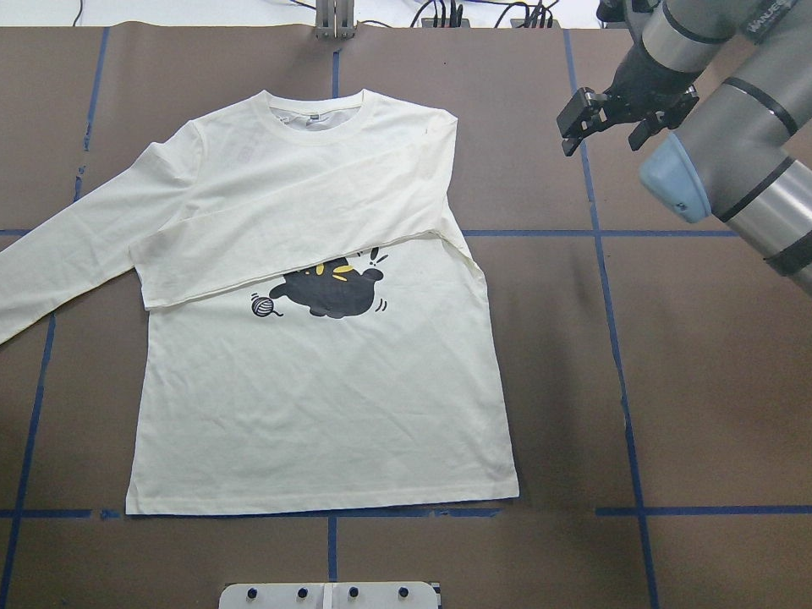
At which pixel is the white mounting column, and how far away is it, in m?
(379, 595), 0.711 m
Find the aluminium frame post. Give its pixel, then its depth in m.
(335, 19), 0.991 m
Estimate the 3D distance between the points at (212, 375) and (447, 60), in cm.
66.4
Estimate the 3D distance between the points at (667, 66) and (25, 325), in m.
0.85
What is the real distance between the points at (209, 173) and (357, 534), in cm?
57.5
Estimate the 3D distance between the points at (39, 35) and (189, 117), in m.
0.33
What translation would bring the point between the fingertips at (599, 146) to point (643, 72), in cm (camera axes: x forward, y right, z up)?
-15.5, -2.0, 3.5
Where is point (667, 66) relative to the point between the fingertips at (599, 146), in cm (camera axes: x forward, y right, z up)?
-17.3, -0.4, 3.4
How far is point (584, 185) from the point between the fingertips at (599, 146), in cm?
17.7
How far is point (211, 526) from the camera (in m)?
0.75
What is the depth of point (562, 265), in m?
0.89
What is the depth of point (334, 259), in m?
0.87
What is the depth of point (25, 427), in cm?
79.0
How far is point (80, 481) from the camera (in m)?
0.77
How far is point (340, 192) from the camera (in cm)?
91.6
